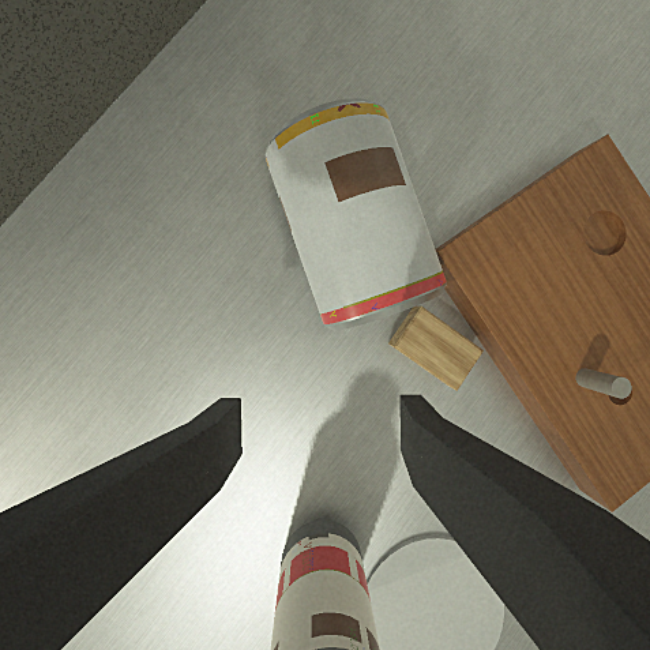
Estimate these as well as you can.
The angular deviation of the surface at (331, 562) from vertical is 0°.
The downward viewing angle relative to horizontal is 86°.
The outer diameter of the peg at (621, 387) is 12 mm.
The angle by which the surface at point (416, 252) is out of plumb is 60°.
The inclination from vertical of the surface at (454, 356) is 90°.
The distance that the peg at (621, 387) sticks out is 29 mm.
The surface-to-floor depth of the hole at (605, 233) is 6 mm.
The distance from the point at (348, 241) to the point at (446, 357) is 106 mm.
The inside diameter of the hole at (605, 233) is 29 mm.
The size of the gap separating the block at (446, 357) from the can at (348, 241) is 6 mm.
